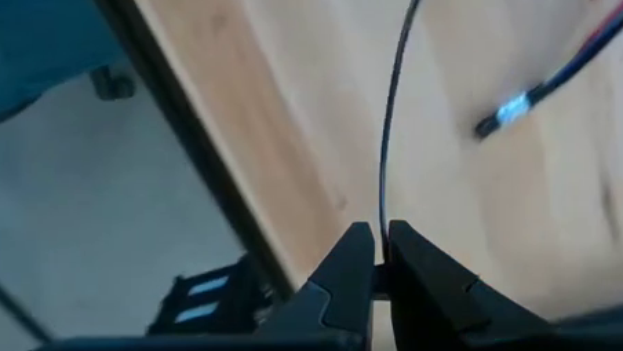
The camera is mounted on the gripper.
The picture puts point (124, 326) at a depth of 1539 mm.
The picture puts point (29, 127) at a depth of 1192 mm.
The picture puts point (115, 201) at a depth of 1281 mm.
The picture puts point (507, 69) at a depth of 240 mm.
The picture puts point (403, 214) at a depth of 292 mm.
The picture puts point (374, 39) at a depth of 240 mm.
